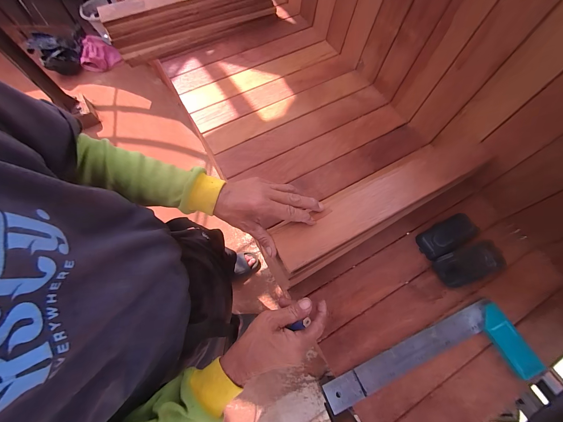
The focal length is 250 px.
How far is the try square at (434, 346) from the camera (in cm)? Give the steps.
Edge pixels: (323, 394), (538, 356)
Real span ≈ 31.5 cm
Span in pixels = √((538 − 323)² + (394 − 356)²) = 218 px
Depth = focal length × real span / span in pixels = 250 × 31.5 / 218 = 36.1 cm
